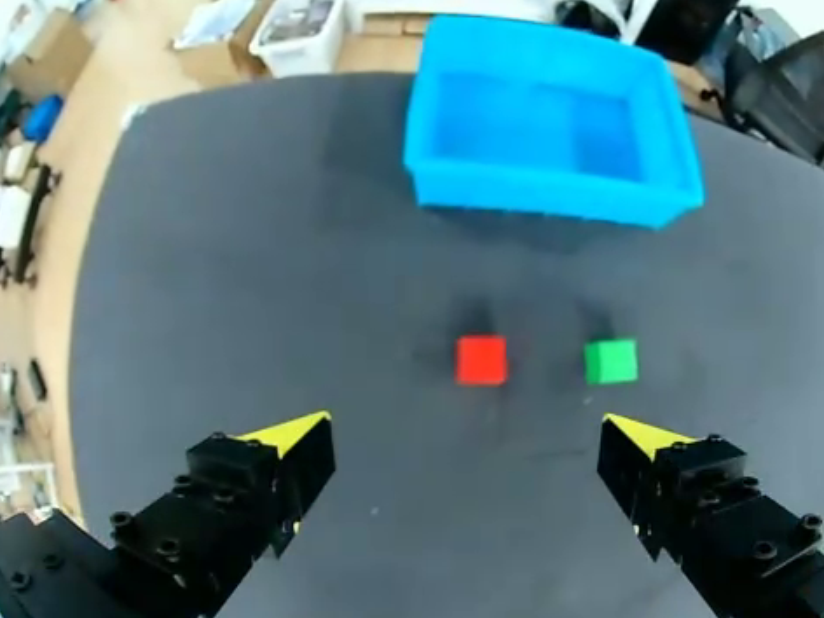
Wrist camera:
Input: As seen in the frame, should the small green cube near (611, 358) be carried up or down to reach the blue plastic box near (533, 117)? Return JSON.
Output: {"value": "up"}
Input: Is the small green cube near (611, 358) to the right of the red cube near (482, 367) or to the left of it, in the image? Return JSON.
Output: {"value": "right"}
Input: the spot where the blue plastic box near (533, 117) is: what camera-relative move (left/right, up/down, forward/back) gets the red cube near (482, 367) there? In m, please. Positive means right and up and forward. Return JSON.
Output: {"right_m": 0.053, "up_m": 0.214, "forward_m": 0.081}
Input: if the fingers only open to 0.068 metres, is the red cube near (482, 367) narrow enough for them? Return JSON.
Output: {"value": true}
